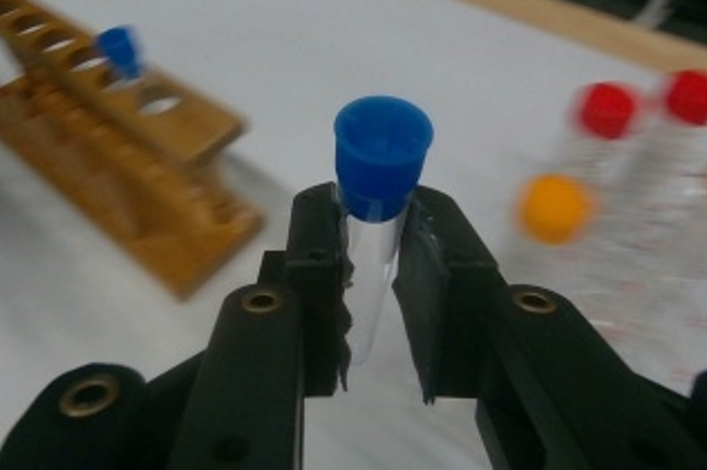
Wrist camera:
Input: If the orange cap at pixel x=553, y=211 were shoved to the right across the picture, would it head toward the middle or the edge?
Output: the edge
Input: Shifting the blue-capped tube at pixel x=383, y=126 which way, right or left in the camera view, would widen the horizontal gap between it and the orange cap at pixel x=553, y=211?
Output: left
